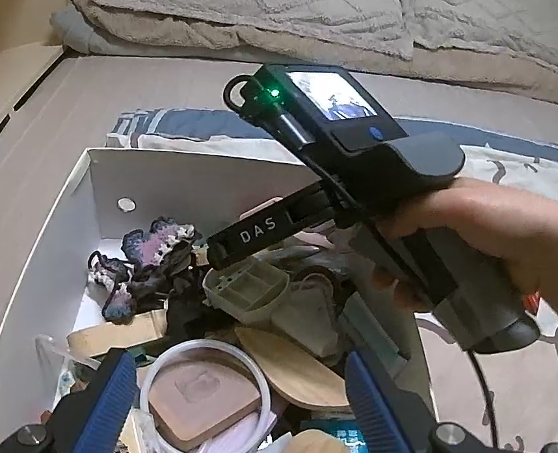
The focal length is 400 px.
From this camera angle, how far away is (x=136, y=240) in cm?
32.4

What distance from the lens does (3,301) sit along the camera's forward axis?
33.4cm

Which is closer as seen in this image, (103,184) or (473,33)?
(103,184)

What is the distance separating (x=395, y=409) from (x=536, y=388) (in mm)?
360

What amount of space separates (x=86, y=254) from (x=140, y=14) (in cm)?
60.4

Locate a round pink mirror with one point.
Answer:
(206,397)

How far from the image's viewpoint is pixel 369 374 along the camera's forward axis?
9.6cm

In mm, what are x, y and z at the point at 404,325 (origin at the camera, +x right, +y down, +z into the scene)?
(88, 67, 262)

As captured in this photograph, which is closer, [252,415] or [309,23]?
[252,415]

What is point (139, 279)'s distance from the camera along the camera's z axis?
291mm

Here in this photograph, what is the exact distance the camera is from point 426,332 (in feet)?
1.206

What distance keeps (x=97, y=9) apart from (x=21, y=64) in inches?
8.20

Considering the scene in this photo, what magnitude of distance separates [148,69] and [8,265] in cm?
50.5

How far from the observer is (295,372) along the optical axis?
244 millimetres

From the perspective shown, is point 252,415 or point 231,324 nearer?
point 252,415

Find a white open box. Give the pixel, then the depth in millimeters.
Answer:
(105, 192), 358 millimeters

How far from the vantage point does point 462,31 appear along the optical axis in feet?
2.606

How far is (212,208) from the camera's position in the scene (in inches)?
14.98

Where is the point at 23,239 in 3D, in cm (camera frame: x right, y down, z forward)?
(-29.3, 1.1, 39.4)
